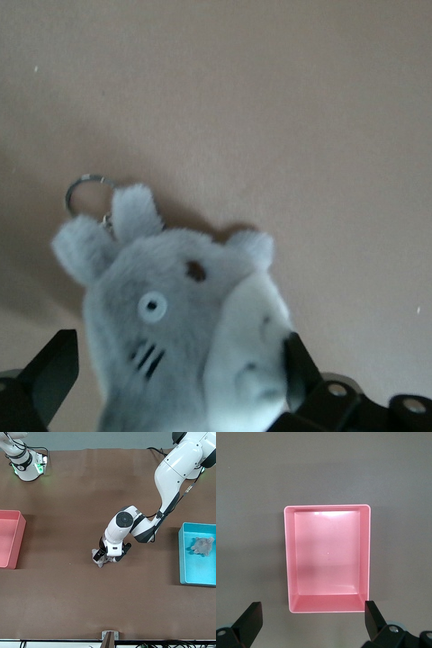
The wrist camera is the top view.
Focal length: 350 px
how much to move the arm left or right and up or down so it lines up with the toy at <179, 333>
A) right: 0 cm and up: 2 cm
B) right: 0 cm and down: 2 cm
A

